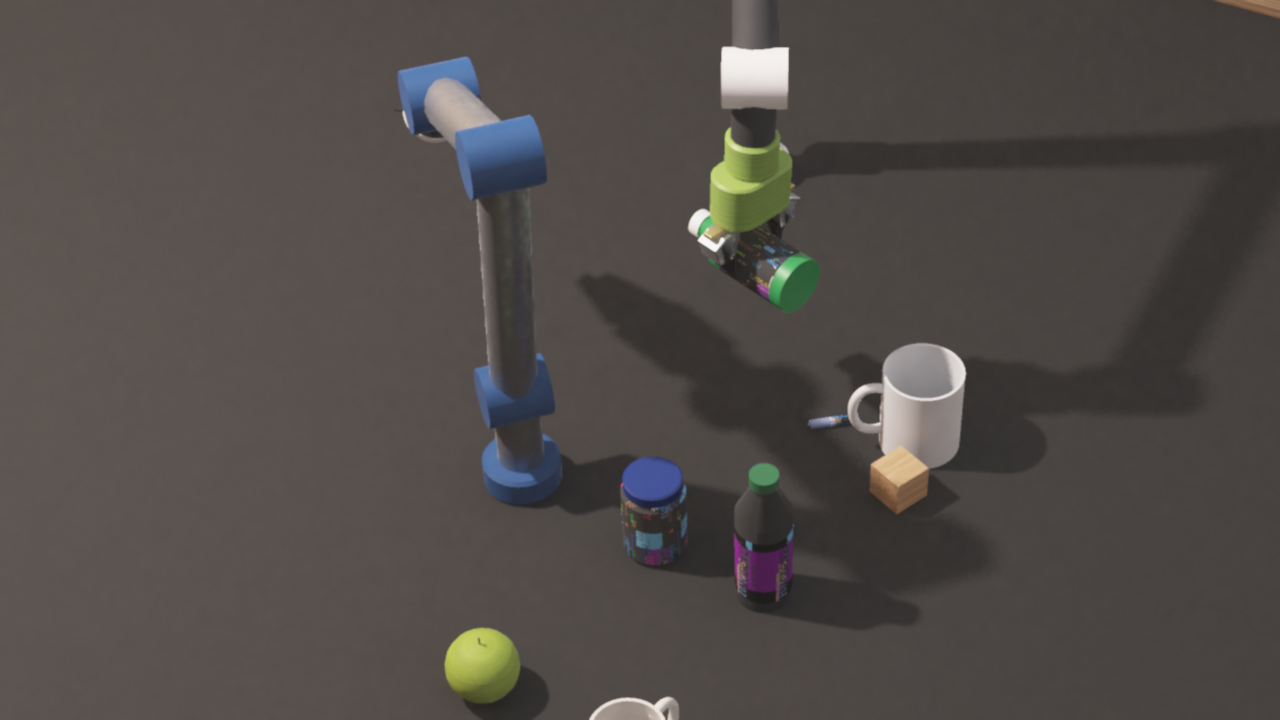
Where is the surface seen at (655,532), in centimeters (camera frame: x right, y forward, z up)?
(1.6, 233.0, -17.8)

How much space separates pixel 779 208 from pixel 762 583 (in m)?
0.389

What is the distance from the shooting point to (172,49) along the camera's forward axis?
3074 millimetres

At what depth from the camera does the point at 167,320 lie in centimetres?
267.8

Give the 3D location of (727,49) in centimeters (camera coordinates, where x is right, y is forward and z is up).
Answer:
(8.7, 223.7, 30.8)

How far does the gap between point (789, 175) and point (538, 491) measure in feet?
1.430

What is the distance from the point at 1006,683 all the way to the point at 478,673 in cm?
52.5

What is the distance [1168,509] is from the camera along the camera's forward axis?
240.4 centimetres

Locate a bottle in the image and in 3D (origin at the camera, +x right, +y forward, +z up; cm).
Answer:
[763, 543], at (12.3, 224.7, -18.3)

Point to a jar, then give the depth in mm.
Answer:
(654,511), 2311 mm

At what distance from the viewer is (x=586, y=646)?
2298 millimetres

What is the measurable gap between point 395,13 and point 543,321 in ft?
2.209

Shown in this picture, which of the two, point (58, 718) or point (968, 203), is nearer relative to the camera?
point (58, 718)

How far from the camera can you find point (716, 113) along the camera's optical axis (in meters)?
2.928

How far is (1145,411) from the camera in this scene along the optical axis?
2.511m

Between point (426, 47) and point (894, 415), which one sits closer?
point (894, 415)

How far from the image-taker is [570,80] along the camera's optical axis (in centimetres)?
299.1

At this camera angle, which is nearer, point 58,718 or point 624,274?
point 58,718

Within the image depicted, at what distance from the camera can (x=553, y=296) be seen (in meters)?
2.684
